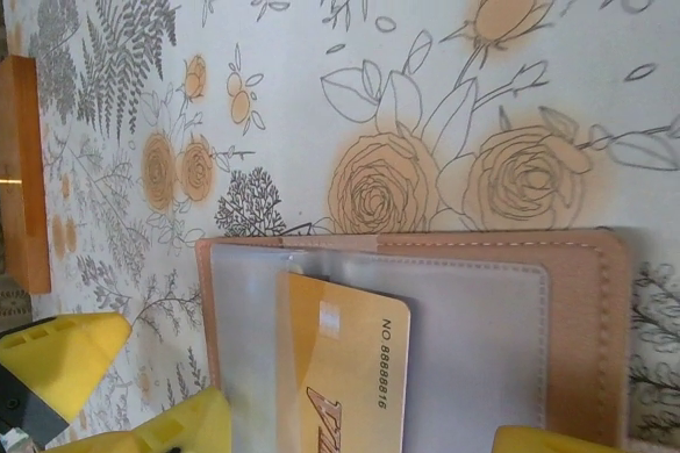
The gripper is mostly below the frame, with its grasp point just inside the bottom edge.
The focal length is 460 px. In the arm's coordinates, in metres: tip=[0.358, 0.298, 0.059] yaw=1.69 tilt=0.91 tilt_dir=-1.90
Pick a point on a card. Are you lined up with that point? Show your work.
Card: at (343, 336)
Going straight down, the gripper lands at: (427, 404)
Gap right in the image ≈ -0.025 m
Gap up in the image ≈ 0.015 m
Image right, in the arm's axes = (cos(yaw), sin(yaw)) = (cos(1.69), sin(1.69)) = (-0.119, 0.993)
Image up, in the arm's axes = (-sin(yaw), cos(yaw)) = (-0.993, -0.119)
Move = gap right × image right + gap up × image up = -0.025 × (-0.119, 0.993) + 0.015 × (-0.993, -0.119) = (-0.012, -0.027) m
New position = tip + move = (0.358, 0.298) + (-0.012, -0.027) = (0.346, 0.271) m
Distance to move = √((-0.012)² + (-0.027)²) = 0.030 m
Lined up (within 0.02 m)? 0.030 ≥ 0.02, so no
